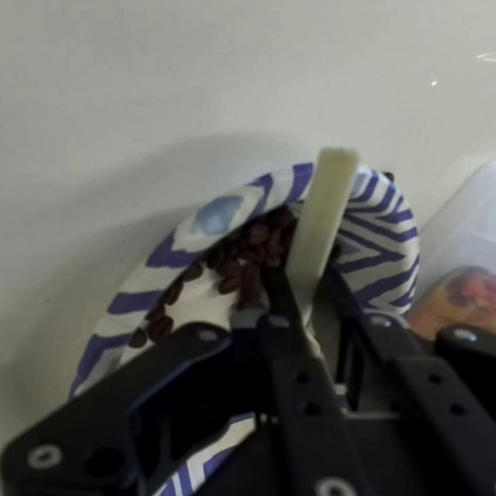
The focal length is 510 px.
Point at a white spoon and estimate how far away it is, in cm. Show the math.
Position in the image: (324, 207)
Edge pixels: (296, 226), (334, 239)
Size in the image = sqrt((334 - 296)**2 + (239 - 226)**2) = 40 px
Physical size ~ 1.2 cm
Depth = focal length * physical size / size in the image = 510 * 1.2 / 40 = 15.3 cm
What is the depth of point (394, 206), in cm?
17.4
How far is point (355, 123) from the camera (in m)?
0.198
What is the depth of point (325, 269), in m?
0.164
